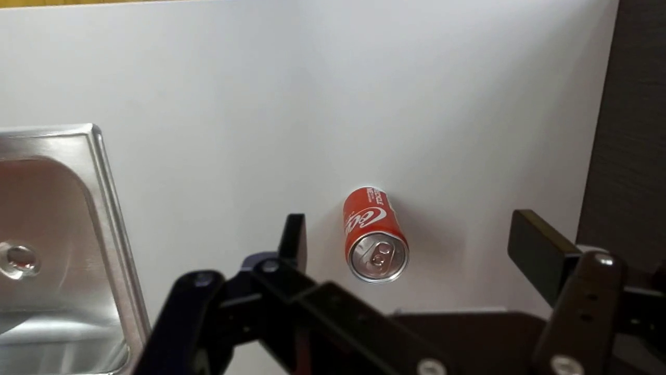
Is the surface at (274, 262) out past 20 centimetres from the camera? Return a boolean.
false
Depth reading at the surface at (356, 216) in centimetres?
~36.5 centimetres
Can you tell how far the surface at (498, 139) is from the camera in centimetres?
~40.3 centimetres
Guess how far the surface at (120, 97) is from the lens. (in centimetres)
~38.3 centimetres
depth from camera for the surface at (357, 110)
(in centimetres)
~39.0 centimetres
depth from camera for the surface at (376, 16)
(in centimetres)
~36.1 centimetres
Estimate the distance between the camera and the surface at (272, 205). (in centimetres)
~42.5 centimetres
